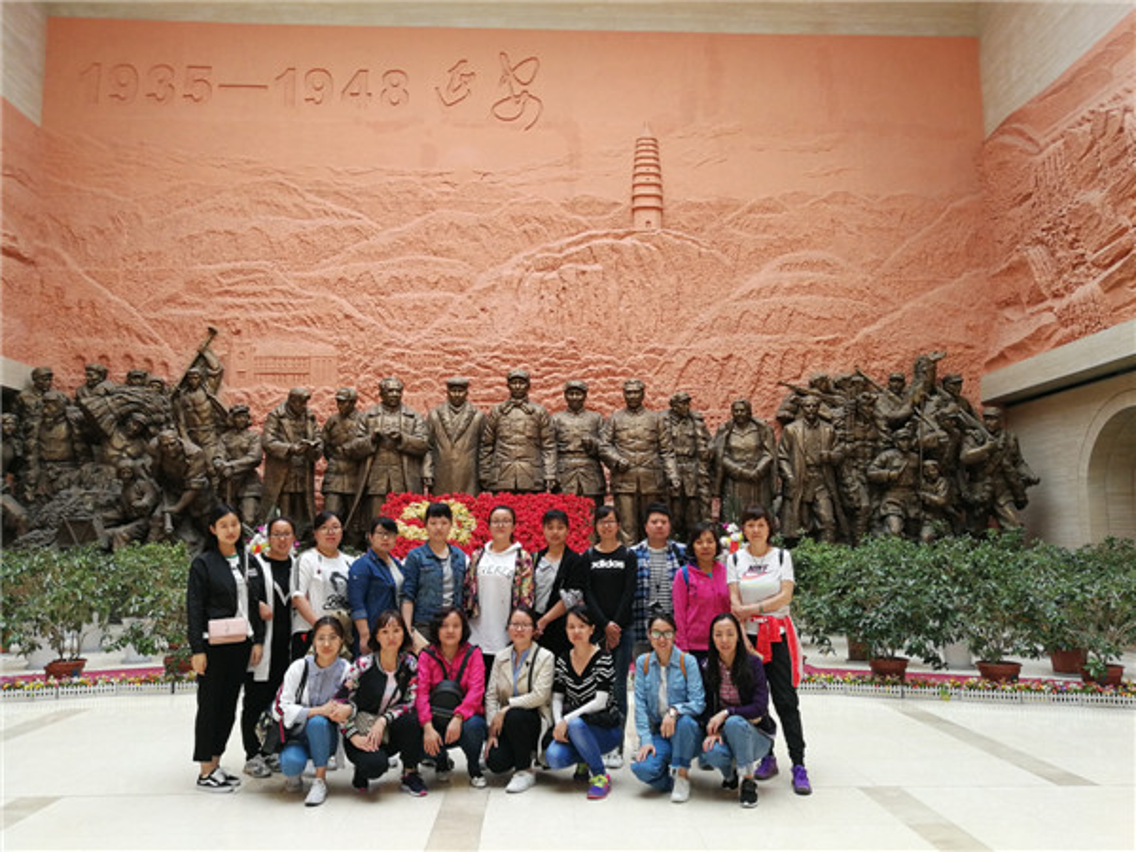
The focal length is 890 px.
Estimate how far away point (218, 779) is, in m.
5.15
